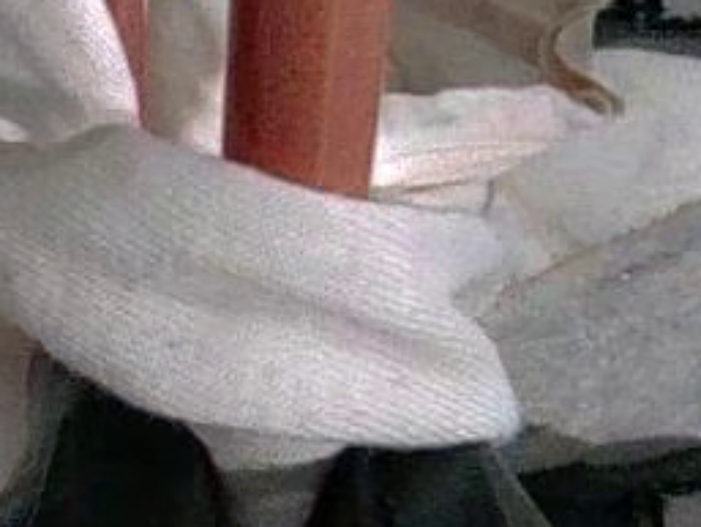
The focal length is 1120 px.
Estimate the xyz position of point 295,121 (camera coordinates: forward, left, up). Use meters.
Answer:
(0.067, 0.003, 0.008)

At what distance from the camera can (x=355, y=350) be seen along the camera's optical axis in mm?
65

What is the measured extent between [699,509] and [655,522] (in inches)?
0.90

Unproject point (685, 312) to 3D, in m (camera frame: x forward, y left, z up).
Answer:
(0.673, -0.188, -0.028)

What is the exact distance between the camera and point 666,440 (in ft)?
2.208

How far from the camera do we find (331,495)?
6.9 cm

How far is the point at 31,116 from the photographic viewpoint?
0.086 metres

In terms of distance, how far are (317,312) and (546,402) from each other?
0.620 meters

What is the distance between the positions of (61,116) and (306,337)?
0.106 feet

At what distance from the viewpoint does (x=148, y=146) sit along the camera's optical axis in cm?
6.6

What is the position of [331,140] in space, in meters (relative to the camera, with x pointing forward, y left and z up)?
(0.067, 0.001, 0.007)

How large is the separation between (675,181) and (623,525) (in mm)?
196

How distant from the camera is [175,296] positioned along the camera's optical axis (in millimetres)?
63

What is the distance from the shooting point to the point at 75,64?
3.33 inches

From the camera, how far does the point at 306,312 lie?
0.064 metres

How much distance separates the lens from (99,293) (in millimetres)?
64
